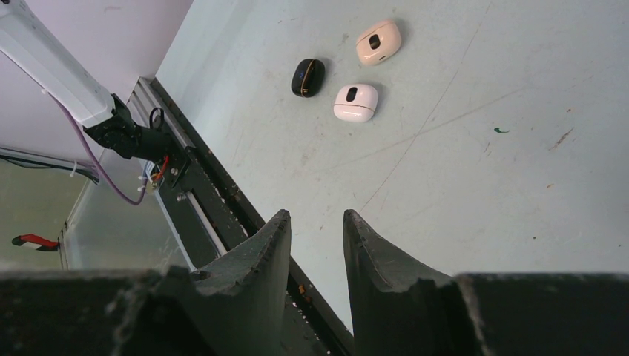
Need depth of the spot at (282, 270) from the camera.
5.2 inches
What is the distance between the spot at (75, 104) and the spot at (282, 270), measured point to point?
20.7 inches
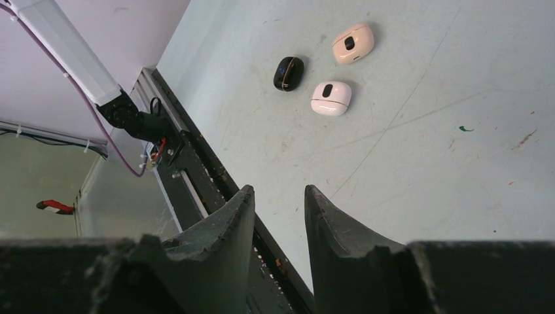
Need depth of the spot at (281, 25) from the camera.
19.0 inches
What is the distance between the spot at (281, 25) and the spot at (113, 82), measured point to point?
13.2 inches
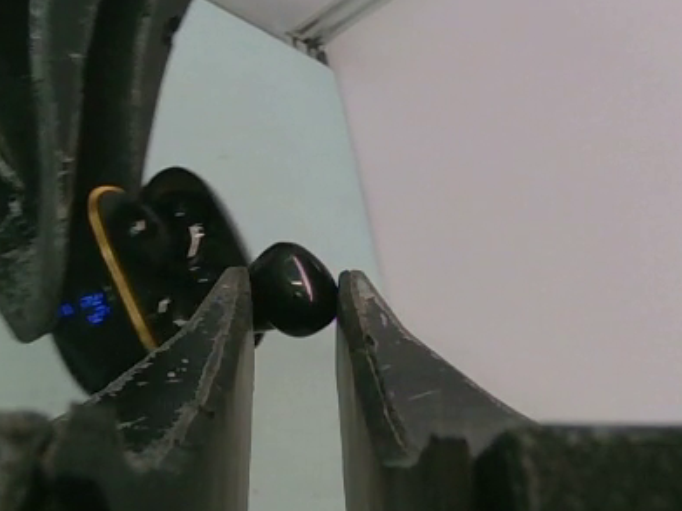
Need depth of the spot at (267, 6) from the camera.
37.6 inches
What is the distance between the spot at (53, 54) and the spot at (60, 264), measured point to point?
1.9 inches
